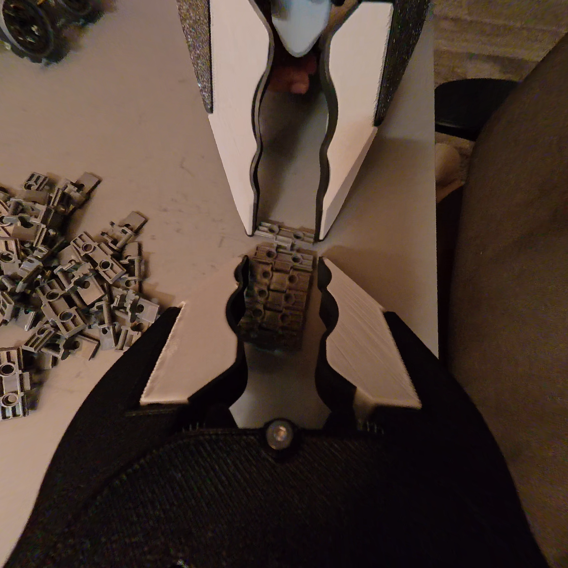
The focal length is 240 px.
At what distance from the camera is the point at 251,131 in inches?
4.58

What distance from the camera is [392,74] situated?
10.5cm

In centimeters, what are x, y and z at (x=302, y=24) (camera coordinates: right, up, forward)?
(0.9, 12.4, 11.4)

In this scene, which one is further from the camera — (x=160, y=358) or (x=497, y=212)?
(x=497, y=212)

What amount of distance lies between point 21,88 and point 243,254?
8.55 inches

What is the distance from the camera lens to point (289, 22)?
114 millimetres

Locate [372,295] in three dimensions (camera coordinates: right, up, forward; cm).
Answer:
(5.6, -0.7, 15.2)

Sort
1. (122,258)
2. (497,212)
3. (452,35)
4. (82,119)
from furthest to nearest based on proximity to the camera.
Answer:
(452,35) → (82,119) → (122,258) → (497,212)

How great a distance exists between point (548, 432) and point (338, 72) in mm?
181

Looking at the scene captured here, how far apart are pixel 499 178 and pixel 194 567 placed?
7.70 inches

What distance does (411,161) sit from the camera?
175 mm

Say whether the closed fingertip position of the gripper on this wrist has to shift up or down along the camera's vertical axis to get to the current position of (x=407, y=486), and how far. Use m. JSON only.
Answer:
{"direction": "down", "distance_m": 0.052}

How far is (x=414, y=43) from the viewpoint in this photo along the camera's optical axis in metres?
0.100

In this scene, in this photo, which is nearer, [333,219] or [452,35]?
[333,219]

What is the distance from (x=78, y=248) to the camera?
142mm

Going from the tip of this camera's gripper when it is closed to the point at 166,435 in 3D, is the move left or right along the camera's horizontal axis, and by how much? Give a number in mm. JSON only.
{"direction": "left", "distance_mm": 27}

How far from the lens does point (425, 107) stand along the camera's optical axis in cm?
18.7

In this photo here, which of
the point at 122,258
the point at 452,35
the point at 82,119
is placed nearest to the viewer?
the point at 122,258

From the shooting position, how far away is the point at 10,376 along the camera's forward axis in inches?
4.89

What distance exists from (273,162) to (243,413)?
16.6 cm

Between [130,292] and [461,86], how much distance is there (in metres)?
0.441

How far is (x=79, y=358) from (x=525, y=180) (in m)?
0.261

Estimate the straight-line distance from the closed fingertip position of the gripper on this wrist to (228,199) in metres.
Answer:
0.060

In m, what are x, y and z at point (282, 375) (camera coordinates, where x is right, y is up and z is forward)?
(-0.001, -0.054, 0.140)

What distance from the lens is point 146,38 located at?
0.196 metres

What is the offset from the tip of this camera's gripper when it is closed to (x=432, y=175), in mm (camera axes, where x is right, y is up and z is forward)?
(108, 64, 20)

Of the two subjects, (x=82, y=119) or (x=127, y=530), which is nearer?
(x=127, y=530)
